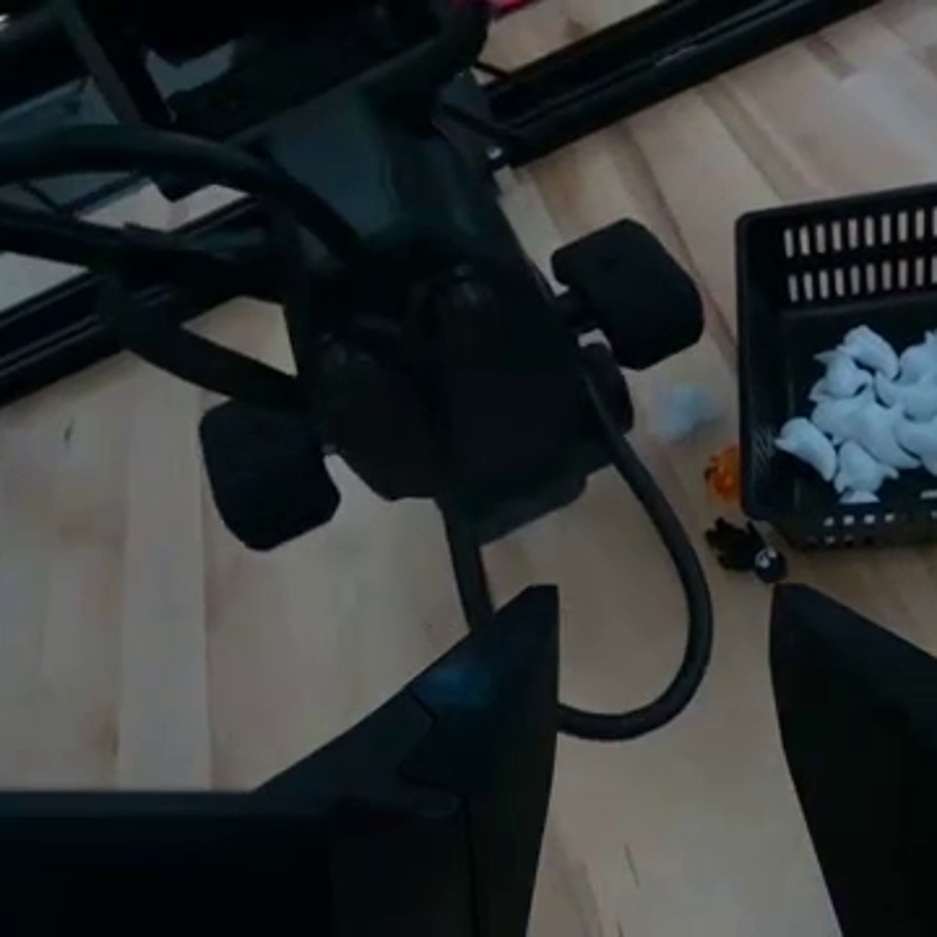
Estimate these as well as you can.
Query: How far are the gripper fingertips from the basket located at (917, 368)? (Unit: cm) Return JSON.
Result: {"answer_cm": 28.3}
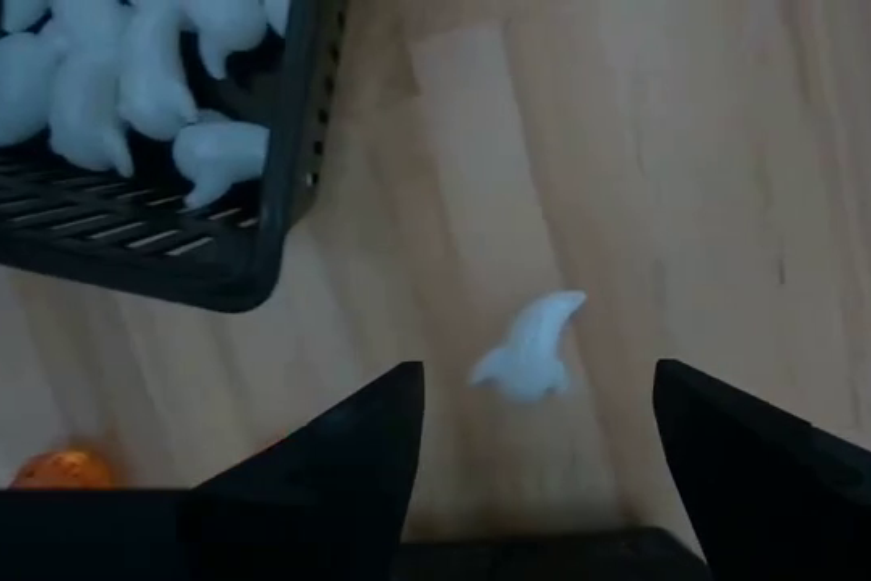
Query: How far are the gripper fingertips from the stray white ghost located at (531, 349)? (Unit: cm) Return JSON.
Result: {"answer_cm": 3.0}
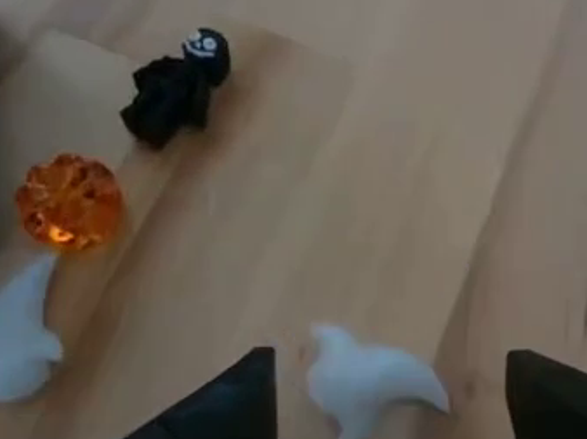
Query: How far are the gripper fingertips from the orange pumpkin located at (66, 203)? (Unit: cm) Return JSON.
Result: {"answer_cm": 9.0}
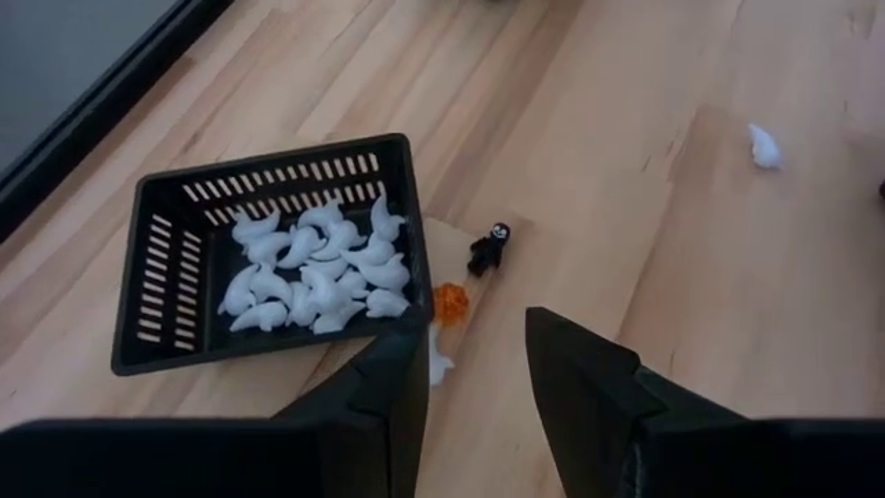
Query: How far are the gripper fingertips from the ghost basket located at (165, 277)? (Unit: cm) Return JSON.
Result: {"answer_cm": 21.7}
